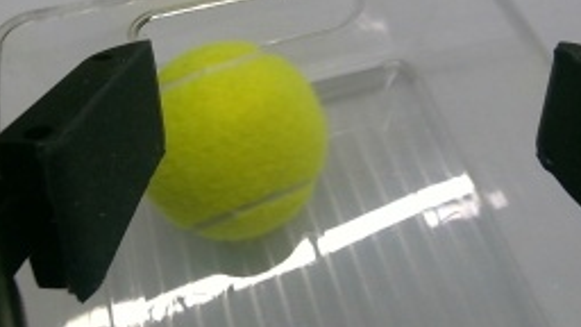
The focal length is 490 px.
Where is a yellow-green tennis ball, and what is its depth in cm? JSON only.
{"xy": [237, 139], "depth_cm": 14.5}
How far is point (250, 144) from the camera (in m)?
0.146
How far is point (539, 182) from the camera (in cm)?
21.3
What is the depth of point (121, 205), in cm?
8.6
